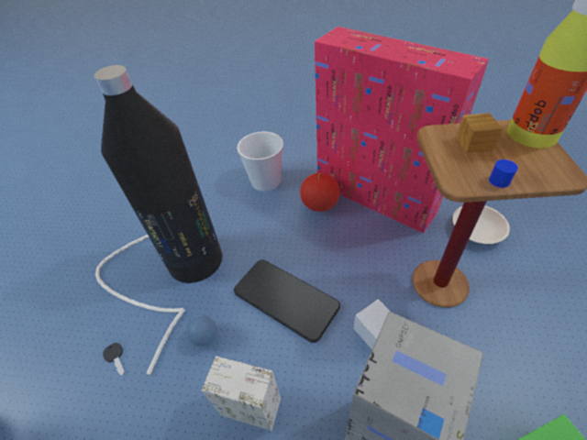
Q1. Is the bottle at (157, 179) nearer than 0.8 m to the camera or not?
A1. yes

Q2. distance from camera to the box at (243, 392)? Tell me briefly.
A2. 0.353 m, roughly.

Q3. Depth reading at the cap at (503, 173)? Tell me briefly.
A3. 0.308 m, roughly.

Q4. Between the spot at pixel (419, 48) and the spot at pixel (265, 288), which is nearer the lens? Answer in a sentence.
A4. The spot at pixel (419, 48) is closer.

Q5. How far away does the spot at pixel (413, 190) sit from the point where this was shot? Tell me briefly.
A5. Looks like 0.544 m.

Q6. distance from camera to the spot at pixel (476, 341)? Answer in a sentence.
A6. The camera is 0.465 m from the spot at pixel (476, 341).

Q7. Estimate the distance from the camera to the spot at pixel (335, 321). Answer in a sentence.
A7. The depth is 0.496 m.

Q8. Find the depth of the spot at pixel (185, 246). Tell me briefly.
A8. Approximately 0.491 m.

